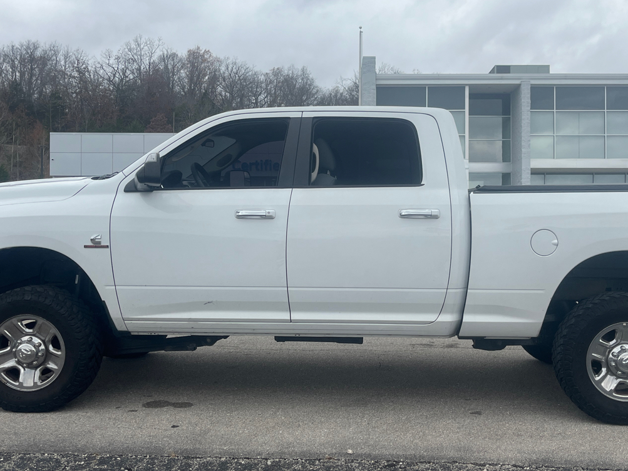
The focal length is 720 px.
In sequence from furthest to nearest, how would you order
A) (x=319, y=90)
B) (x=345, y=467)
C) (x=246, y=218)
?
(x=319, y=90) > (x=246, y=218) > (x=345, y=467)

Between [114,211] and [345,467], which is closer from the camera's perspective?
[345,467]

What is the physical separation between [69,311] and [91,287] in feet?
1.44

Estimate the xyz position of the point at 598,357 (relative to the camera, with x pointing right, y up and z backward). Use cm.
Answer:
(181, -78, -451)

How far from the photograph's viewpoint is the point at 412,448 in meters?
4.16

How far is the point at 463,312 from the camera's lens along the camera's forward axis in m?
4.66

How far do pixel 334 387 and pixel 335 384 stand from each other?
0.08m

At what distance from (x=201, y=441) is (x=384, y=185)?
6.50 feet

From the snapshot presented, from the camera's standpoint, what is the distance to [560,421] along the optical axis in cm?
465

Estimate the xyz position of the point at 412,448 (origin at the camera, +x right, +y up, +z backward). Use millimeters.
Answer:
(577, -1235, -4176)

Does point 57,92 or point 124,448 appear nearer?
point 124,448

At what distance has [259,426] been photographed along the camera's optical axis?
15.2 ft

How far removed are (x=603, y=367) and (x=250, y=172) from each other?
2.64m

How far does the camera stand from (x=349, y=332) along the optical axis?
4.79 metres

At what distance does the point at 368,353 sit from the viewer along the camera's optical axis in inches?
270

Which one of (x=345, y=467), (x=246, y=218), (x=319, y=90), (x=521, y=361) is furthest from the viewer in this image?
(x=319, y=90)

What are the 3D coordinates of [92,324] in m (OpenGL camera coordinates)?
(-1.48, -0.60, -4.91)

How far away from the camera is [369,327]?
4.74 metres

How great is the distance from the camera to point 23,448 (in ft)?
14.0

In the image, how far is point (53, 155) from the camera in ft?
106

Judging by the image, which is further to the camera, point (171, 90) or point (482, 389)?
point (171, 90)

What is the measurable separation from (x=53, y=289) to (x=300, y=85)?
204 ft

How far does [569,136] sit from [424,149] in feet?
97.3
